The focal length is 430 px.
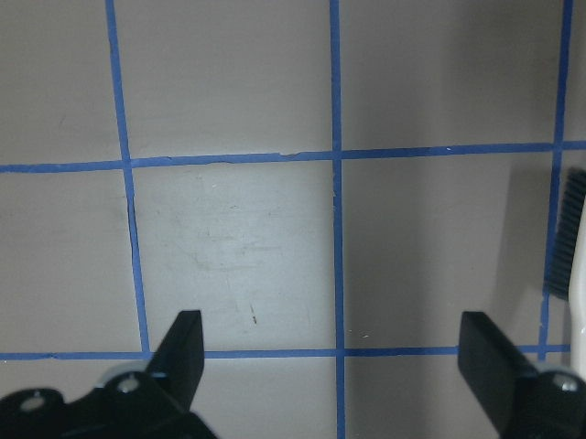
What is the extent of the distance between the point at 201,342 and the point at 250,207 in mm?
354

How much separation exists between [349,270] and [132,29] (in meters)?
0.359

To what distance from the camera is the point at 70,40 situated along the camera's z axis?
1.532ft

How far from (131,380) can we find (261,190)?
39.8 centimetres

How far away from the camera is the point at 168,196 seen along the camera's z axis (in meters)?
0.494

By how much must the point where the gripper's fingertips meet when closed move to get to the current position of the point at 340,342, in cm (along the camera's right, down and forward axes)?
(3.6, 11.2, 35.9)

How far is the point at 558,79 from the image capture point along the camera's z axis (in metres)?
0.454

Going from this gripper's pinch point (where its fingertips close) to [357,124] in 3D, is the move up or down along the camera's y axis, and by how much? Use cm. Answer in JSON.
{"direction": "up", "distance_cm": 14.1}

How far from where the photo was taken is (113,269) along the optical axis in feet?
1.682

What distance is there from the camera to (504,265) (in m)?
0.494

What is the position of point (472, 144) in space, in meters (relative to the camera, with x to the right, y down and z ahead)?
(0.188, -0.082, 0.471)

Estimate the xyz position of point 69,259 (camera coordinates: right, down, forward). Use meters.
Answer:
(-0.277, 0.049, 0.513)

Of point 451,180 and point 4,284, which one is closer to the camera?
point 451,180

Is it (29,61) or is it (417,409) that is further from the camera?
(417,409)

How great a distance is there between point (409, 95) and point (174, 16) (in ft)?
0.875

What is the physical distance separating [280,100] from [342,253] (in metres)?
0.188

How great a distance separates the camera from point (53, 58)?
1.545ft

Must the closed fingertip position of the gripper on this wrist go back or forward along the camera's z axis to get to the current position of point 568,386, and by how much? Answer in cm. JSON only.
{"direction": "back", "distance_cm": 6.3}

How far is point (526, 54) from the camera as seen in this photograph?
0.451 meters

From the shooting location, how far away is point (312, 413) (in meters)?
0.537

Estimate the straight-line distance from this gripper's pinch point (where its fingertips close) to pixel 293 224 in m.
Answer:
0.337

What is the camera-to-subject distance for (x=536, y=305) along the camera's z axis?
50.1 cm

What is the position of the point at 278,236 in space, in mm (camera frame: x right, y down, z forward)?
(-25, 21, 498)

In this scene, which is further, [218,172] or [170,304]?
[170,304]

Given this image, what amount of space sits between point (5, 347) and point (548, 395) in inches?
24.71
